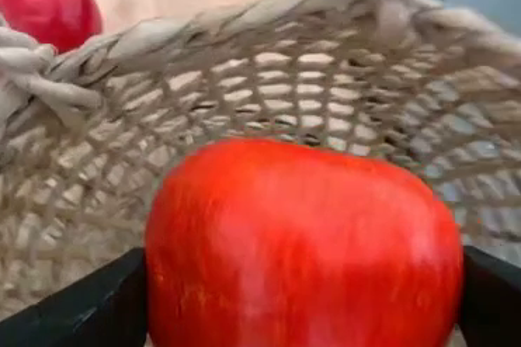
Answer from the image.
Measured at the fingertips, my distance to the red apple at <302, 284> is 29 millimetres.
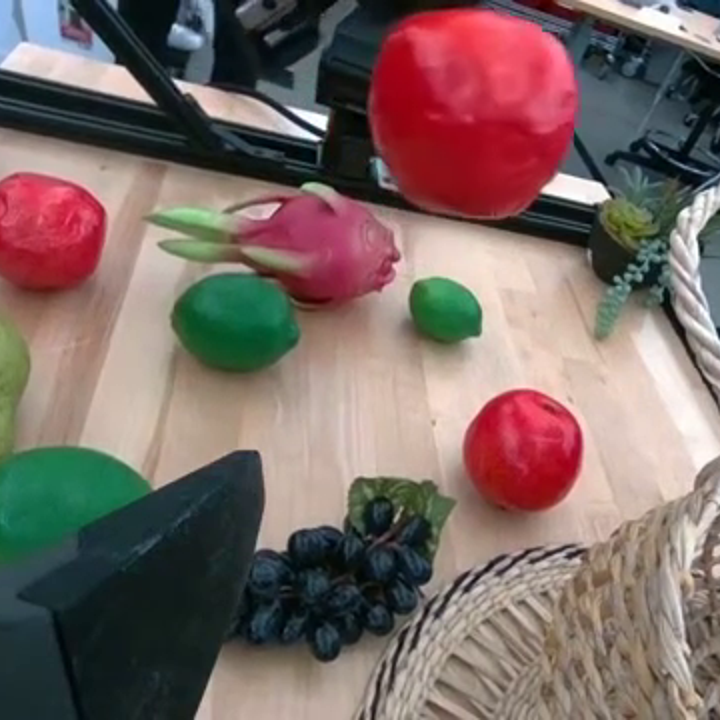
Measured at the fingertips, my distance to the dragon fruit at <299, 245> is 406 millimetres.
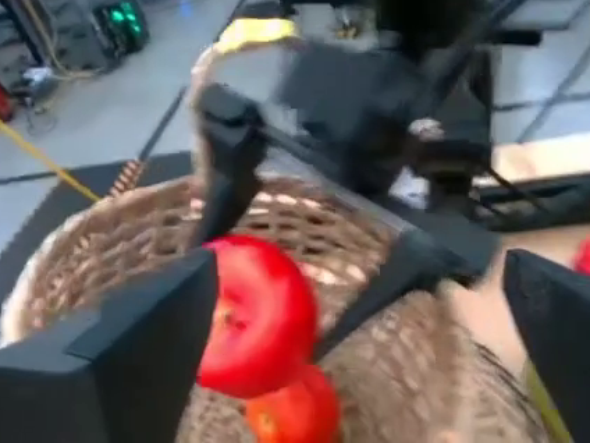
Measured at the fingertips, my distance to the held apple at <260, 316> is 101 millimetres.
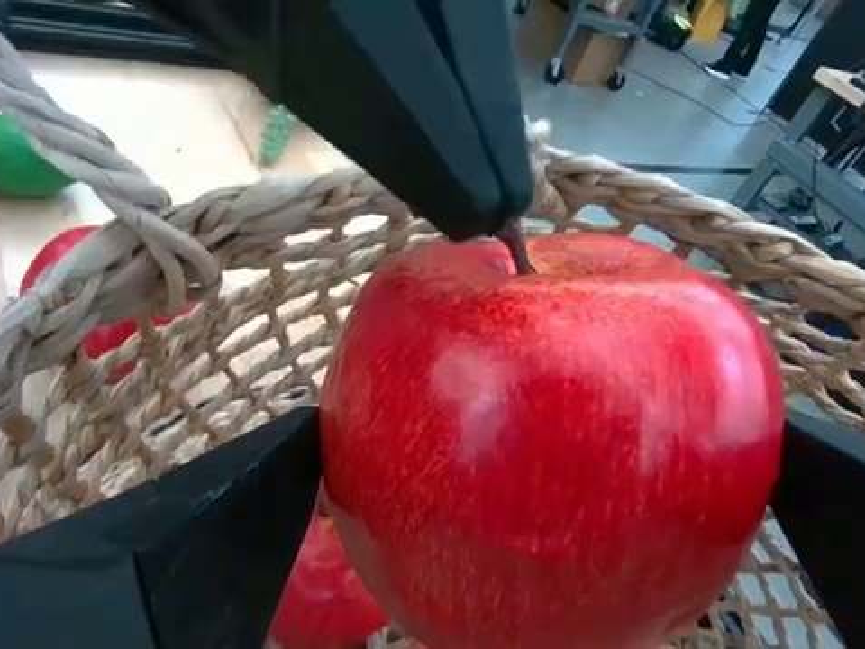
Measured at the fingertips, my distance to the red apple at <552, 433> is 35 millimetres.
